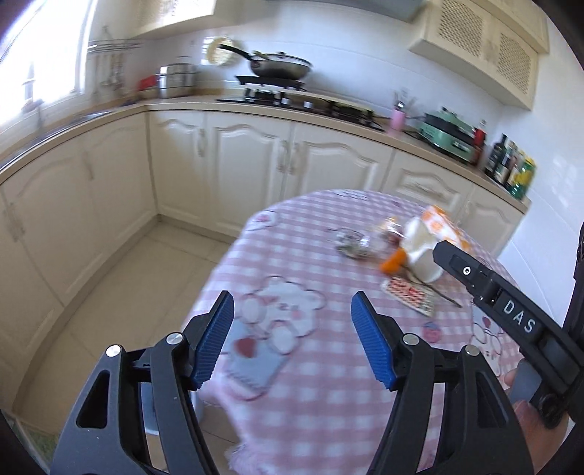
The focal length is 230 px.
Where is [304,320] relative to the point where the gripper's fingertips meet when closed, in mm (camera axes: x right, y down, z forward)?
(12, 43, 71)

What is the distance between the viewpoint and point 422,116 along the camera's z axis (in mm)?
1025

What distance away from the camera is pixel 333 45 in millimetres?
932

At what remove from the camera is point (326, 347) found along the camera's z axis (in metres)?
0.182

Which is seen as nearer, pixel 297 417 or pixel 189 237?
pixel 297 417

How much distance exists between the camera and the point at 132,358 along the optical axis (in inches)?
2.52

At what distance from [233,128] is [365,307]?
93.0 cm

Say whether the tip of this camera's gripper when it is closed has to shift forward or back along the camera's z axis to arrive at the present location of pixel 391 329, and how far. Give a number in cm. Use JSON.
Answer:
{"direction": "back", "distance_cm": 4.9}

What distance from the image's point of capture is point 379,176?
817 mm

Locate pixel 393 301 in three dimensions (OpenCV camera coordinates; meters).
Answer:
(0.117, 0.074, 0.235)

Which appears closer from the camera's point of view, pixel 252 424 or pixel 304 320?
pixel 252 424

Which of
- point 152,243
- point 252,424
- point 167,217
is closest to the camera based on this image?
point 252,424

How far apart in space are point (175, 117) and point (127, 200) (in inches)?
19.76

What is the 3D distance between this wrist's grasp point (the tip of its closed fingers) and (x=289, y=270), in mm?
119

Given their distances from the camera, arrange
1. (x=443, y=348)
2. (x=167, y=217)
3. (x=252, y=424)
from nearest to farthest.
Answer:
(x=252, y=424) → (x=443, y=348) → (x=167, y=217)

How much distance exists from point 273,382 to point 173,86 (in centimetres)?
154.0

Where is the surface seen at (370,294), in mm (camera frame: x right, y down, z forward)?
(89, 64, 240)

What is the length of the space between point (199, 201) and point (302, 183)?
0.570 metres

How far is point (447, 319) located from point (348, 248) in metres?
0.163

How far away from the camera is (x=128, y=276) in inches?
36.90

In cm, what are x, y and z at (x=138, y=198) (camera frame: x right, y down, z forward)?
(-85.3, -21.9, 103.3)

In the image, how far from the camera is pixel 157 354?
62 mm

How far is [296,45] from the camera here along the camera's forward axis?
0.976m

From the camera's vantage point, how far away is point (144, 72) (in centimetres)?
106.9

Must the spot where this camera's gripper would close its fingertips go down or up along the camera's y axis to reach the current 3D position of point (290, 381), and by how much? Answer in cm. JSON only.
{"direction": "down", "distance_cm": 7.8}

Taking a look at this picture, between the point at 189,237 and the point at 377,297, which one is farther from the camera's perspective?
the point at 189,237

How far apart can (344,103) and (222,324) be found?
1.087 meters
